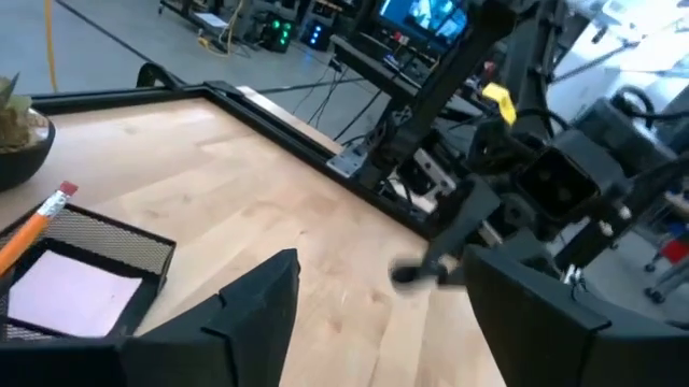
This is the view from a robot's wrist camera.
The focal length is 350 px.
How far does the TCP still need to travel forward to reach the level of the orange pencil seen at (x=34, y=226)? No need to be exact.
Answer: 6 cm
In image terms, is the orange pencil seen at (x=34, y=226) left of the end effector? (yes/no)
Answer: yes
